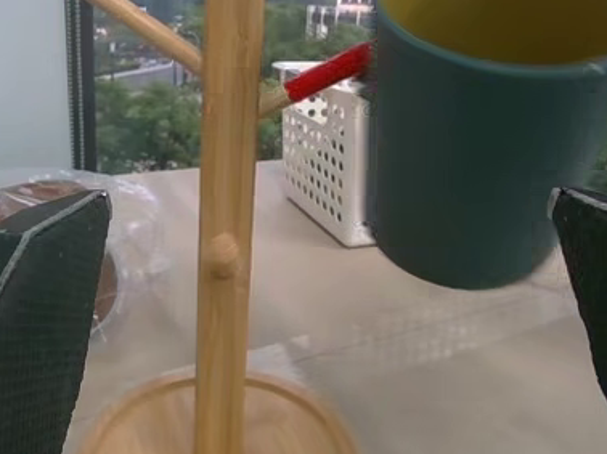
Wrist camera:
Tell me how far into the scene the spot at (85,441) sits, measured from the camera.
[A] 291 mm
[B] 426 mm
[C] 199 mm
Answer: [A]
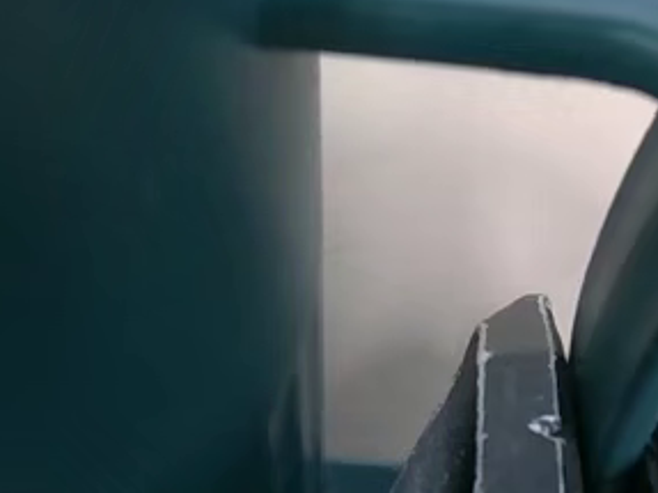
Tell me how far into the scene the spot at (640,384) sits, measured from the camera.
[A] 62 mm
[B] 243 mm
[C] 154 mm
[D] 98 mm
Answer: [A]
